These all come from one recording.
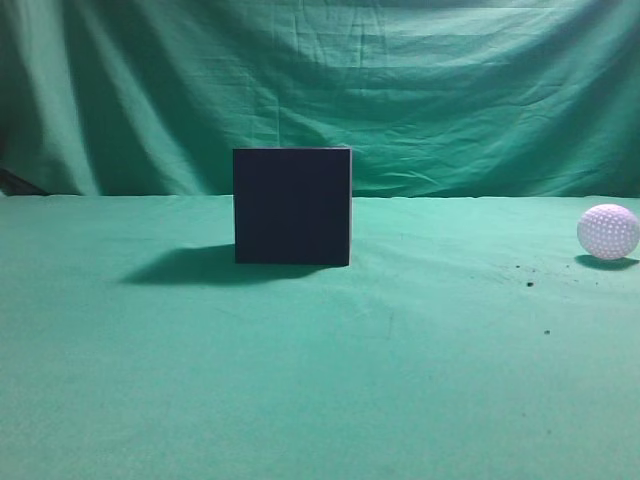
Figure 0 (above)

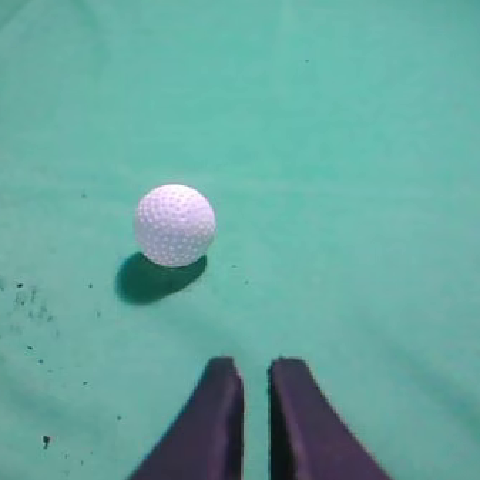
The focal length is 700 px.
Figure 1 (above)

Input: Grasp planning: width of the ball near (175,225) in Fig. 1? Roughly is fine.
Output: Around 4 cm, I'd say.
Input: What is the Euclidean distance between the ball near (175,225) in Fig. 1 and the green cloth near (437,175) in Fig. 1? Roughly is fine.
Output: Around 16 cm.
